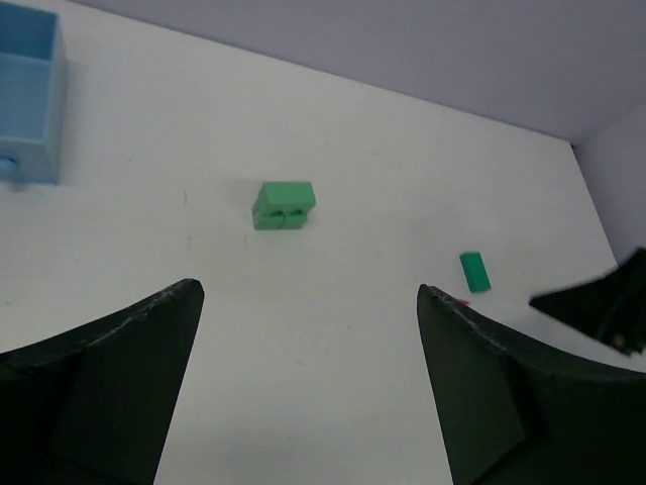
Of pixel (601, 187) and pixel (233, 463), the more distant from the viewpoint is pixel (601, 187).
The z-distance from the camera to pixel (191, 427) is 37.7 centimetres.
The estimated depth of pixel (192, 176) from the camera is 47.7 centimetres.
Relative to pixel (186, 451), pixel (421, 186) is further back by 26.2 centimetres.
Relative to the camera, pixel (611, 82) sits at a depth of 71.9 centimetres.
The actual distance between pixel (601, 187) and pixel (611, 82) is close to 22.4 centimetres.
